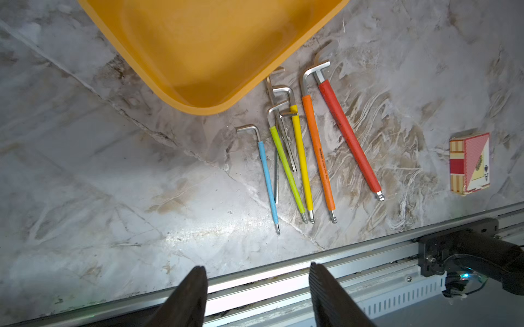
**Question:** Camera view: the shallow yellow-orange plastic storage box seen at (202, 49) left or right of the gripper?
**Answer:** left

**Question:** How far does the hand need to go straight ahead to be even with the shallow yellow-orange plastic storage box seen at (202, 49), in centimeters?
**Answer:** 18.9 centimeters

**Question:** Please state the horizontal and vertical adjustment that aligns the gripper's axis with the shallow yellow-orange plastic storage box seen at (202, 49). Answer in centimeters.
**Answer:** left: 6.6 centimeters, up: 10.8 centimeters

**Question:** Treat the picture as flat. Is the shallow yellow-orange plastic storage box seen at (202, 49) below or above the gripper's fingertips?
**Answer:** above

